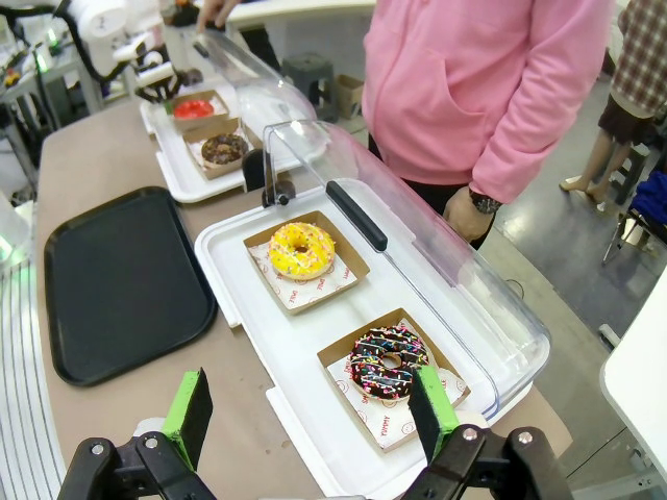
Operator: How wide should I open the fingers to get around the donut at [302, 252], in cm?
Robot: 9.1 centimetres
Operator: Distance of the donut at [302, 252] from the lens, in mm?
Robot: 542 millimetres
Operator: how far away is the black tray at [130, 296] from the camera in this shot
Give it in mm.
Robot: 508 millimetres
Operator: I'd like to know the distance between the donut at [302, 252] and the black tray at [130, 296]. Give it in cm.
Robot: 26.9 centimetres
